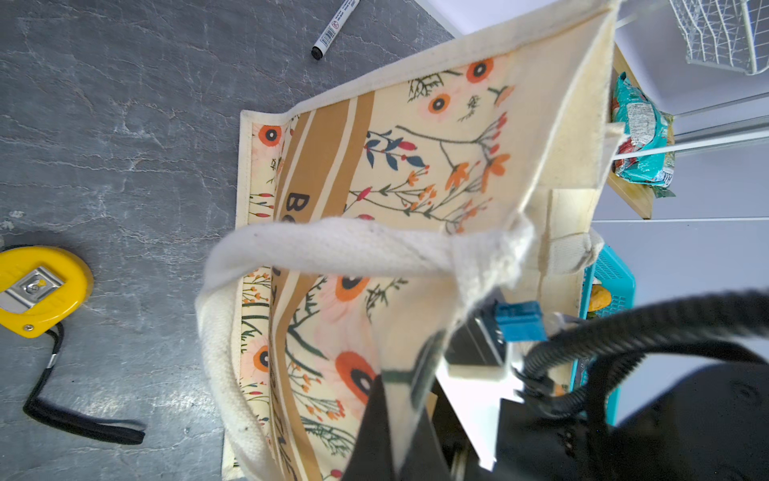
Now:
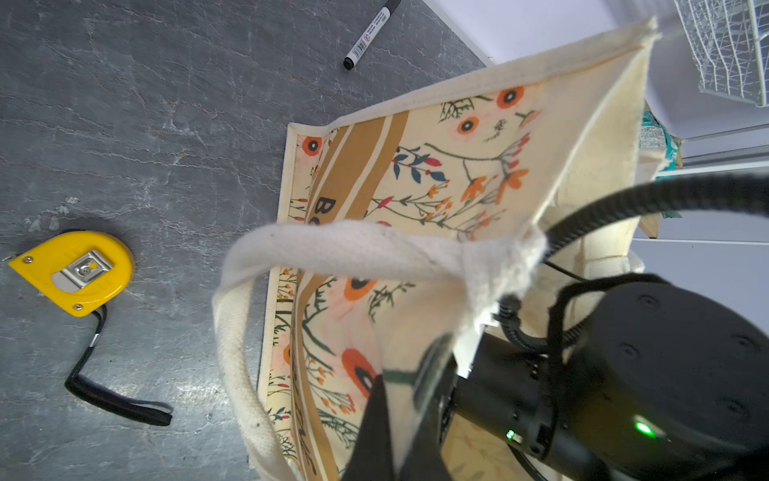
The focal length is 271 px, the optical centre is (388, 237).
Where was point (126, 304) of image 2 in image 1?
[86, 321]
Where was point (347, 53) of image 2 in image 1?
[315, 42]
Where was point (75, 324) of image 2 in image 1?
[31, 345]
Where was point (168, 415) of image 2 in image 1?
[141, 433]
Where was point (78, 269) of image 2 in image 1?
[25, 288]
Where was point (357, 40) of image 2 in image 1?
[325, 28]
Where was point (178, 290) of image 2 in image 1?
[143, 302]
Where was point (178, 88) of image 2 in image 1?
[128, 88]
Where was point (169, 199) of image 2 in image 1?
[127, 207]
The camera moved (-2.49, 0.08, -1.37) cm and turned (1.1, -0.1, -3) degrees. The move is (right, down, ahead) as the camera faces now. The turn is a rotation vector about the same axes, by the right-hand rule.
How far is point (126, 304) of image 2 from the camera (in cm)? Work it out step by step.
Same point in image 1: (86, 321)
Lens distortion: small
With the camera's turn undone = (86, 321) rotated by (-1.1, 0.1, 3) degrees = (81, 311)
Disparity in x = 81 − 126 = -45 px
Pixels from centre = 81 − 388 = -307 px
Depth = (focal length × move right − pixels from centre × move ahead) / disparity = (271 × (-2.49) − (-307) × (-1.37)) / (-45) = (-674.79 − 420.59) / (-45) = -1095.38 / (-45) = 24.3 cm
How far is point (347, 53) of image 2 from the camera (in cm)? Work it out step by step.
Same point in image 1: (315, 42)
Lens distortion: small, but non-square pixels can throw off triangulation
Depth by eye ≈ 35.2 cm
